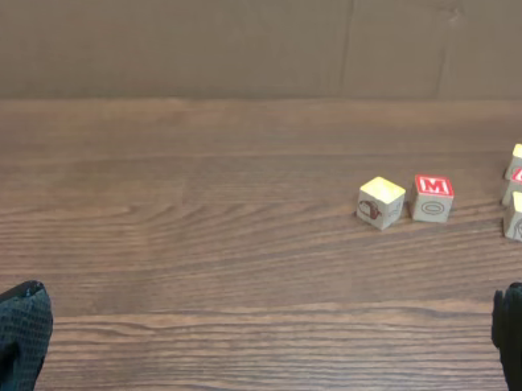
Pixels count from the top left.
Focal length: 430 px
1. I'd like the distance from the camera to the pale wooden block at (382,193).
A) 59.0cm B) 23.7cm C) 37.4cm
C
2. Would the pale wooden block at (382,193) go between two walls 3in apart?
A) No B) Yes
B
